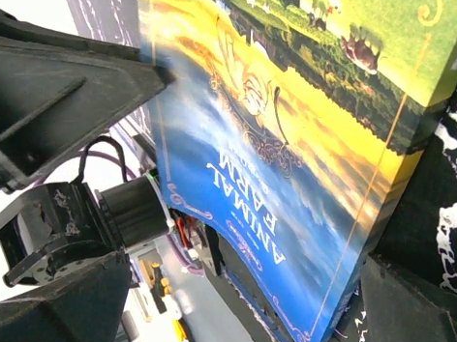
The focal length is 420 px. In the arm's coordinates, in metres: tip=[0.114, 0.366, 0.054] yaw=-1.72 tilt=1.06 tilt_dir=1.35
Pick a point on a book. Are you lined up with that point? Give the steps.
Book: at (314, 63)
Spot straight below the gripper: (316, 227)
Error right in the picture ≈ -0.011 m
Error up in the picture ≈ 0.061 m
Picture right, in the arm's axes = (cos(yaw), sin(yaw)) = (cos(-1.72), sin(-1.72)) = (-0.149, -0.989)
Picture up, in the arm's axes = (-sin(yaw), cos(yaw)) = (0.989, -0.149)
Move = error right × picture right + error up × picture up = -0.011 × (-0.149, -0.989) + 0.061 × (0.989, -0.149) = (0.062, 0.002) m
Target = tip + move = (0.114, 0.366) + (0.062, 0.002) = (0.176, 0.368) m
Length of the move = √(0.062² + 0.002²) = 0.062 m
Lined up (within 0.02 m)? 0.062 ≥ 0.02, so no
